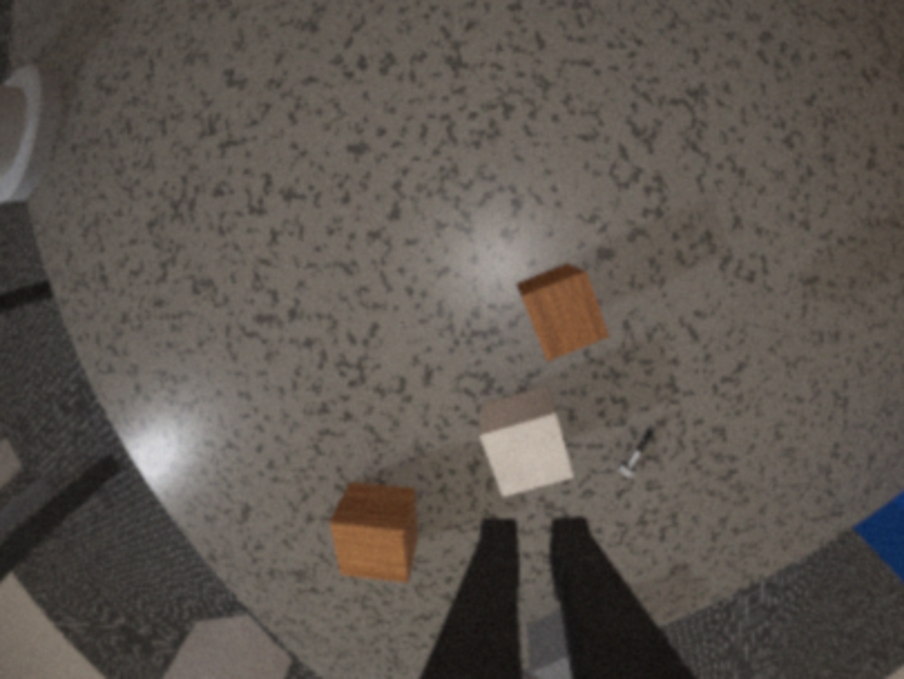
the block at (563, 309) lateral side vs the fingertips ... Right
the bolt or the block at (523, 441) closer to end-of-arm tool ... The block
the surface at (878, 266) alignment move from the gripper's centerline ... Right: 19 cm, then up: 9 cm
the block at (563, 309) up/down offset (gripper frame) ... Up: 6 cm
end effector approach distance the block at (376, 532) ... 5 cm
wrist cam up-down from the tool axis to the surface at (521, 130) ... Up: 12 cm
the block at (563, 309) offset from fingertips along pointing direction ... 4 cm
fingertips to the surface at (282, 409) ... 14 cm
